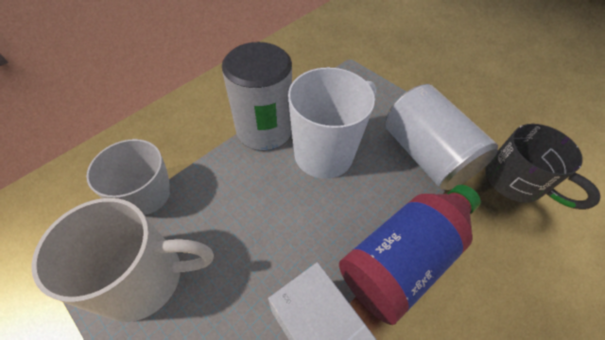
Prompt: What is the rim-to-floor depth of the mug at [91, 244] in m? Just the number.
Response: 0.084

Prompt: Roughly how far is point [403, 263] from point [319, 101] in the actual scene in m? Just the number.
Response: 0.209

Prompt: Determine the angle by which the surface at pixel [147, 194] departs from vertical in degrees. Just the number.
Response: 5

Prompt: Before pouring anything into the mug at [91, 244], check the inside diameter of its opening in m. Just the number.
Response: 0.075

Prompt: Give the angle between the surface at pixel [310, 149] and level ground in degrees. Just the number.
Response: 86

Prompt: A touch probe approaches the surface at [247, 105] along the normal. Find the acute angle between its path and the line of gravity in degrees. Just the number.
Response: 90

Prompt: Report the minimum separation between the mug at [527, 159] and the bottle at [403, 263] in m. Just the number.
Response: 0.065

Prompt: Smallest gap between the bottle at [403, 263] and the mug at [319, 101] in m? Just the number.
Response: 0.079

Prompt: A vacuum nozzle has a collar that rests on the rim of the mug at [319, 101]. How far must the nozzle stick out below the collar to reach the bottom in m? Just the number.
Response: 0.090

